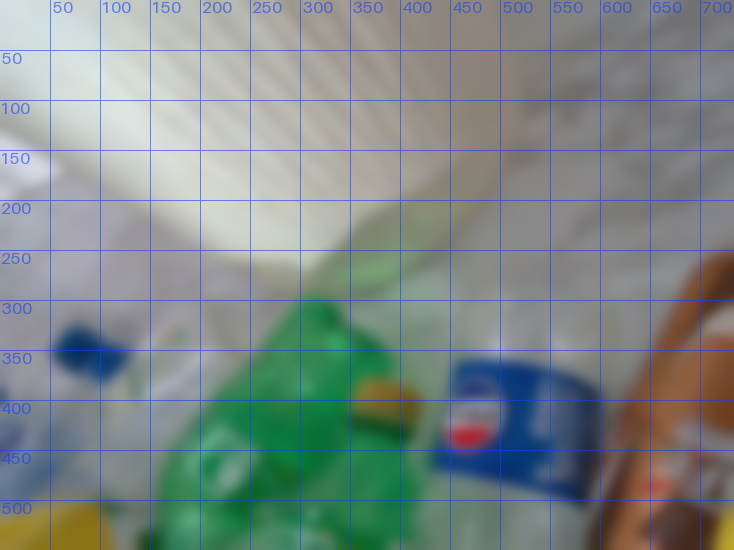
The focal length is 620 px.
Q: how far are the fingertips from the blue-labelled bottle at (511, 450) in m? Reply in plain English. Measured from the fingertips, the blue-labelled bottle at (511, 450) is 0.114 metres away.
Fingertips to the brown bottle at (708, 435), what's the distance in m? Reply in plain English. The gap from the gripper tips to the brown bottle at (708, 435) is around 0.114 metres.
